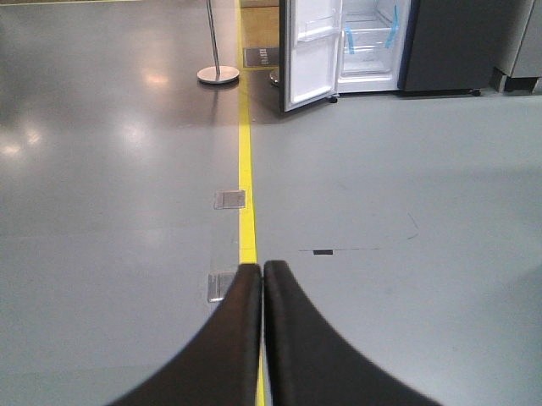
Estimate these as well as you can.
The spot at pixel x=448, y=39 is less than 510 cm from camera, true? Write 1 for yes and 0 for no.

1

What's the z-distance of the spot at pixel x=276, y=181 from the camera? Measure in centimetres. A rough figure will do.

173

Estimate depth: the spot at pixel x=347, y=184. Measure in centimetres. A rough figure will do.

169

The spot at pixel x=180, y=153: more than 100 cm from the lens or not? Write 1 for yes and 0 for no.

1

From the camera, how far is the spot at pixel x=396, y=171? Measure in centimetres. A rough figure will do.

176

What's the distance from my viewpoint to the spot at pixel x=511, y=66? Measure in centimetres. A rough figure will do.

232

